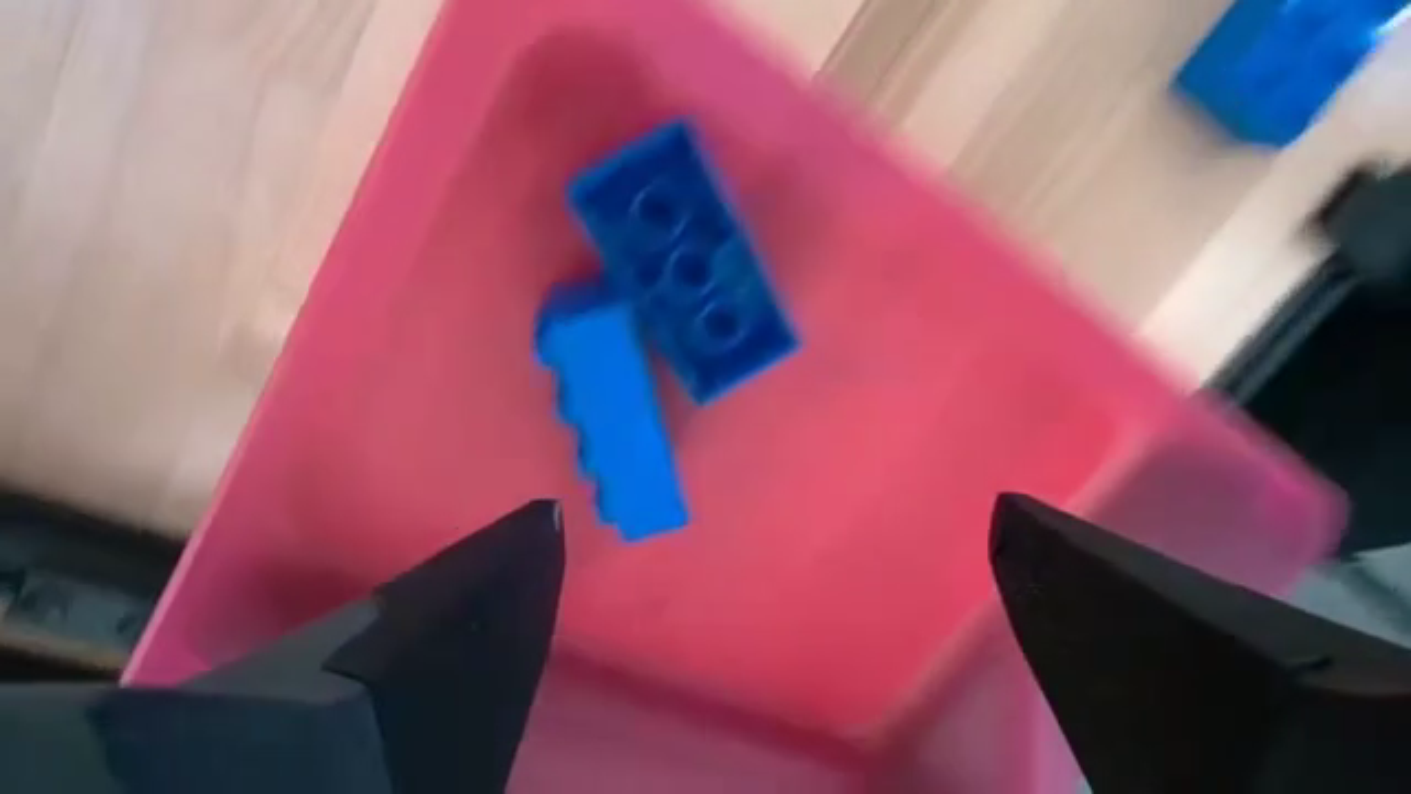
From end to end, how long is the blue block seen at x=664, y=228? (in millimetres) About 62mm.
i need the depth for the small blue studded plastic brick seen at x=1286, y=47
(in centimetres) Its depth is about 18.6cm.
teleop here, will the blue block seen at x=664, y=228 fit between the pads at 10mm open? No
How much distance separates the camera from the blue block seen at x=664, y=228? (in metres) That's 0.165m.
